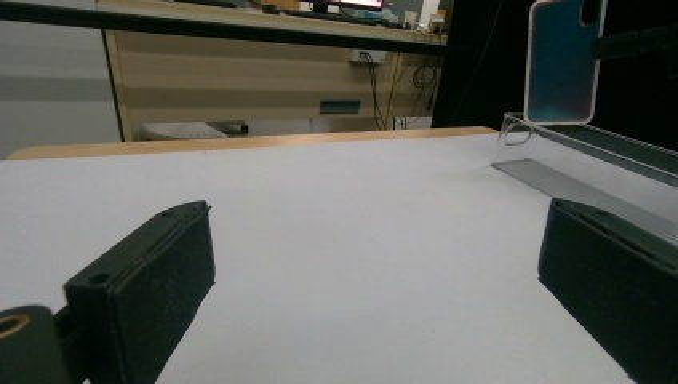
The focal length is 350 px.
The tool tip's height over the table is eleven centimetres.
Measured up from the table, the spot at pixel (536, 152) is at three centimetres.
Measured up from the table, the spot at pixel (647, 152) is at seven centimetres.
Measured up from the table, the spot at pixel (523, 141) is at four centimetres.
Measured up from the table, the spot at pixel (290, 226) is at zero centimetres.
